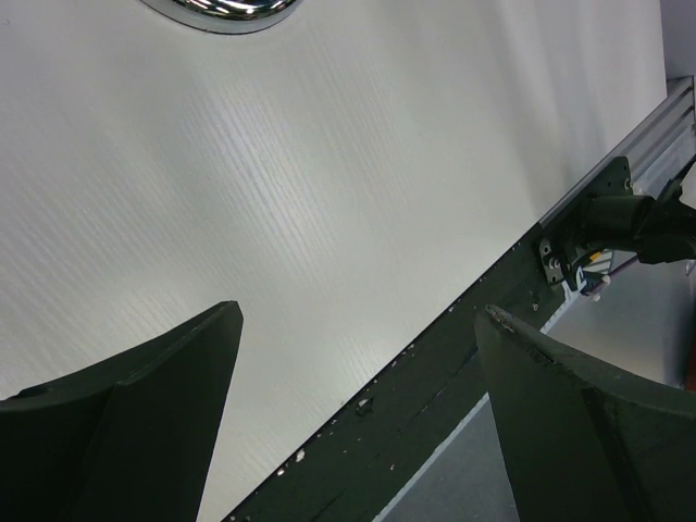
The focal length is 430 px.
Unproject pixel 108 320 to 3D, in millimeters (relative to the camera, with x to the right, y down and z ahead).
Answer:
(-140, 34, 241)

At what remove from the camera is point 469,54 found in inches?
14.26

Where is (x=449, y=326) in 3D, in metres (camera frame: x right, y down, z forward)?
(0.091, 0.062, 0.402)

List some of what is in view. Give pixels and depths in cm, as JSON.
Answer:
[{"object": "dark strip", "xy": [435, 402], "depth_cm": 40.3}]

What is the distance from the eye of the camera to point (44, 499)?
0.063m

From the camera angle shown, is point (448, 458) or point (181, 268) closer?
point (181, 268)

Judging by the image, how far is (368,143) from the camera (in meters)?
0.320

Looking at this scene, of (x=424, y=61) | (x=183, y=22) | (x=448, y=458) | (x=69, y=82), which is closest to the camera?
(x=69, y=82)

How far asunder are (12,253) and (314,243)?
0.173m

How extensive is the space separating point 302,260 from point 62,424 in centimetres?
24.4

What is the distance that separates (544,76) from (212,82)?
0.334 metres

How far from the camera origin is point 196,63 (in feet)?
0.802

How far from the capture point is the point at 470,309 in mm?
414

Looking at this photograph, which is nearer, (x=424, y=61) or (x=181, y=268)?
(x=181, y=268)

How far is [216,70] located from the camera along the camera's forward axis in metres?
0.252

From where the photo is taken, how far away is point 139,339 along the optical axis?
25.2cm

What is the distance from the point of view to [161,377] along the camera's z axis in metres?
0.092

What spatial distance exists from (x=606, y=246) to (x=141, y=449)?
50.4 centimetres
